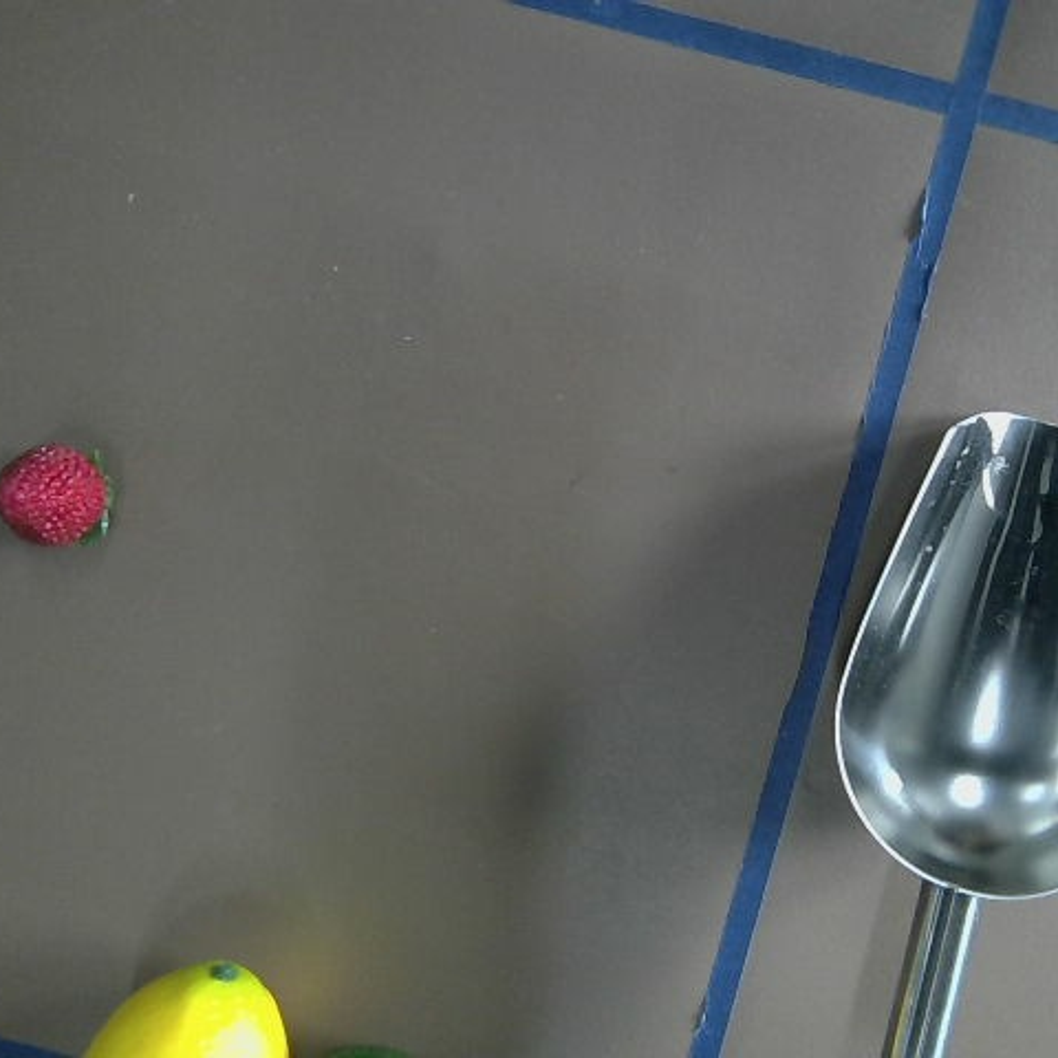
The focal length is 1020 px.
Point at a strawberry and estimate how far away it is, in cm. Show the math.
Location: (54, 492)
Edges: (51, 444), (51, 547)
Apparent span = 547 - 444 = 103 px
True span ~ 3.3 cm
Distance = focal length * true span / apparent span = 1020 * 3.3 / 103 = 32.7 cm
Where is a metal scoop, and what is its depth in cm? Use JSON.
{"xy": [1006, 660], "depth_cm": 31.0}
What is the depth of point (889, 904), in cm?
34.8
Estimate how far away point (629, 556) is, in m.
0.34
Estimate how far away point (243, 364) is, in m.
0.34
